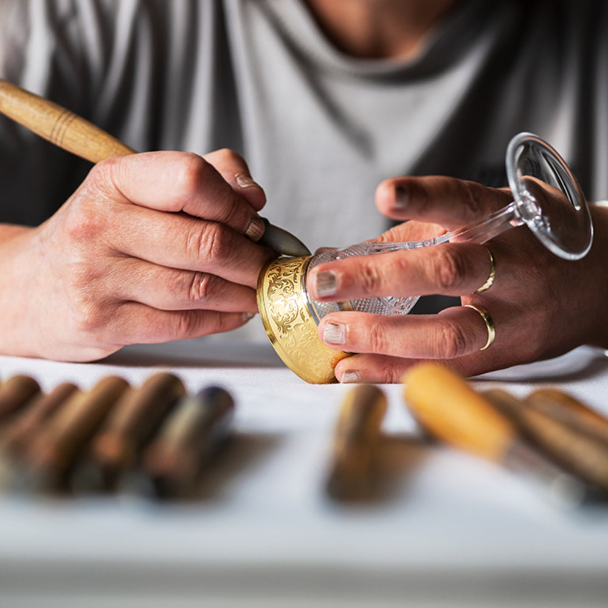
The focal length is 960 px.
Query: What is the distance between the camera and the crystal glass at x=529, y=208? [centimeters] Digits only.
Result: 42
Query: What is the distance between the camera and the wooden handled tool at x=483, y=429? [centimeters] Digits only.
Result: 32
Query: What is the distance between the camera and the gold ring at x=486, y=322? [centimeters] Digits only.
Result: 47
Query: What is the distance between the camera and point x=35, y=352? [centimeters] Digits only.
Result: 53
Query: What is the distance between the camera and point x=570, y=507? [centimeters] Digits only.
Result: 29
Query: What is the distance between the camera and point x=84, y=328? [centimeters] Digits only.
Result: 50
